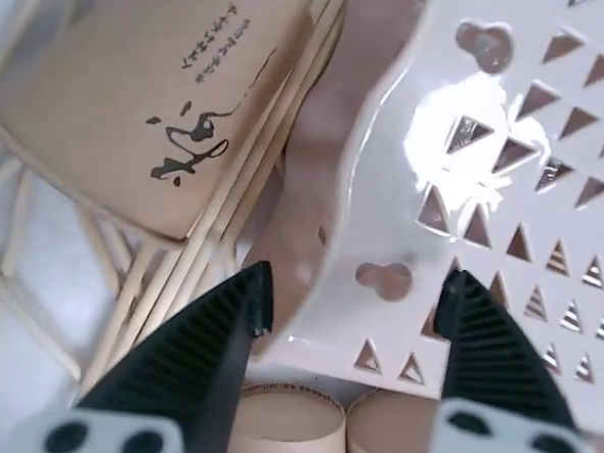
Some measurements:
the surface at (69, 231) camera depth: 199 millimeters.
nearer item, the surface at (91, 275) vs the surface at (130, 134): The surface at (130, 134).
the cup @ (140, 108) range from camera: 132 millimeters.
